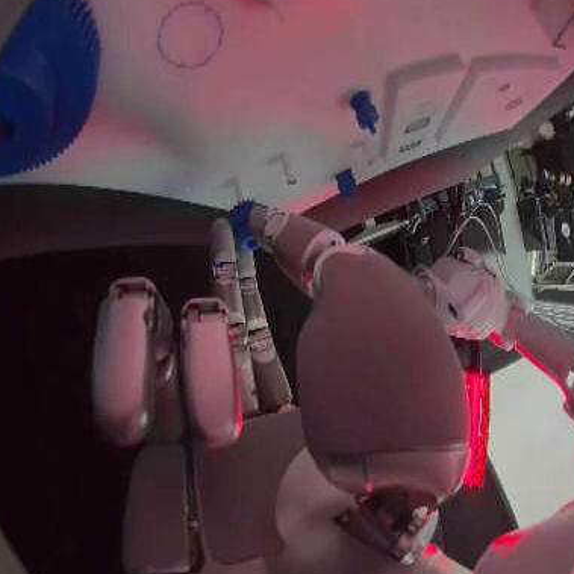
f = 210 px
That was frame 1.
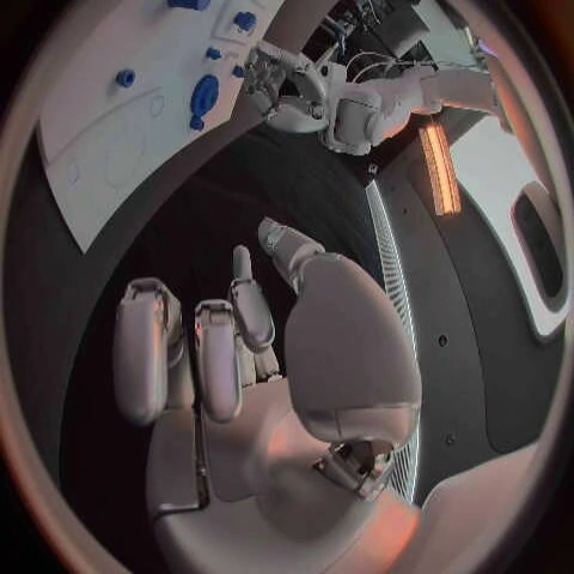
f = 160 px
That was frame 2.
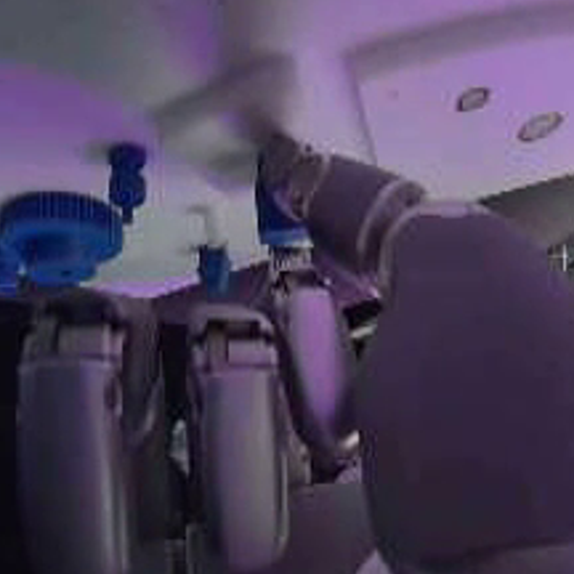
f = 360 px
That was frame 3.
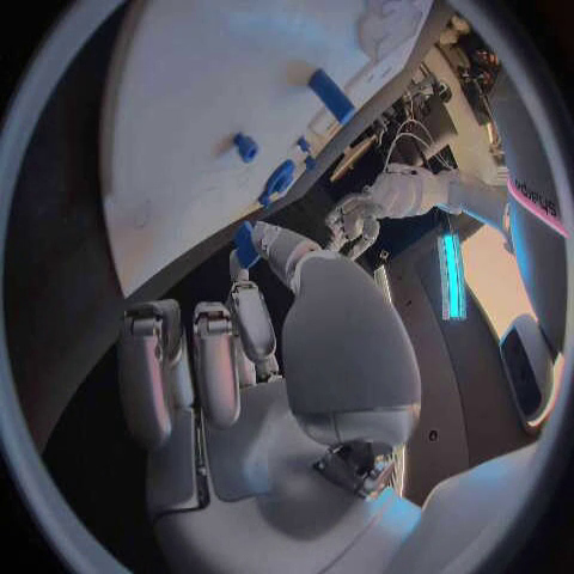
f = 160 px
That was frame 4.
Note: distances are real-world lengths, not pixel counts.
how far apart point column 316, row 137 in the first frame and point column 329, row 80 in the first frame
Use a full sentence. From point column 316, row 137 in the first frame to point column 329, row 80 in the first frame it is 4.8cm.
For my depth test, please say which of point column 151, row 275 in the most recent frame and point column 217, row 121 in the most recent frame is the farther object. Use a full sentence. Of point column 151, row 275 in the most recent frame and point column 217, row 121 in the most recent frame, the one with the larger depth is point column 151, row 275 in the most recent frame.
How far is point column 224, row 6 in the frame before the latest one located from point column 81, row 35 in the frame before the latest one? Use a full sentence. The vector from point column 224, row 6 in the frame before the latest one to point column 81, row 35 in the frame before the latest one has a length of 3.9cm.
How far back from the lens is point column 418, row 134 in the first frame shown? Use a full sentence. The camera depth at point column 418, row 134 in the first frame shown is 15.0cm.
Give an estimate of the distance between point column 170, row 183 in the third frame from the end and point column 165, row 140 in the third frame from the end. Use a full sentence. The distance separating point column 170, row 183 in the third frame from the end and point column 165, row 140 in the third frame from the end is roughly 10.5cm.
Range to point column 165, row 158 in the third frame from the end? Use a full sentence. The z-distance from the camera to point column 165, row 158 in the third frame from the end is 19.3cm.
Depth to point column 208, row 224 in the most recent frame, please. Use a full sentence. The distance between the camera and point column 208, row 224 in the most recent frame comes out to 18.9cm.
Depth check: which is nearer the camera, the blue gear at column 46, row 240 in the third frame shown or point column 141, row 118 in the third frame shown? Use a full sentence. Looking at the blue gear at column 46, row 240 in the third frame shown and point column 141, row 118 in the third frame shown, the camera sits closer to point column 141, row 118 in the third frame shown.
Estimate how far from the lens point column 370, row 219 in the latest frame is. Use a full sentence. The depth of point column 370, row 219 in the latest frame is 30.3cm.
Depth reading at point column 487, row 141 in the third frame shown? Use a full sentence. The camera sees point column 487, row 141 in the third frame shown at a depth of 14.2cm.
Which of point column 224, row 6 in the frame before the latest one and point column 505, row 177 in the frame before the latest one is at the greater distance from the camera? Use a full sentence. Of point column 224, row 6 in the frame before the latest one and point column 505, row 177 in the frame before the latest one, the camera is farther from point column 505, row 177 in the frame before the latest one.
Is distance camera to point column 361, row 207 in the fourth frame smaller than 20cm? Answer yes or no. No
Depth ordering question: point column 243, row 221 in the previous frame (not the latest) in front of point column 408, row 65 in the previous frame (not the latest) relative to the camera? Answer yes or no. No
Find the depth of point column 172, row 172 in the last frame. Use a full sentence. Point column 172, row 172 in the last frame is at a depth of 6.9cm.
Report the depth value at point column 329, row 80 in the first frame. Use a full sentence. The distance from the camera to point column 329, row 80 in the first frame is 8.9cm.
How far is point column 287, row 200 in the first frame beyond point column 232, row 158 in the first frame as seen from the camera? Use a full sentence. Along the optical axis, point column 287, row 200 in the first frame is offset behind point column 232, row 158 in the first frame by 11.0cm.
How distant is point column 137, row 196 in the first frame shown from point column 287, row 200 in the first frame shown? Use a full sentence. The estimated distance from point column 137, row 196 in the first frame shown to point column 287, row 200 in the first frame shown is 16.2cm.
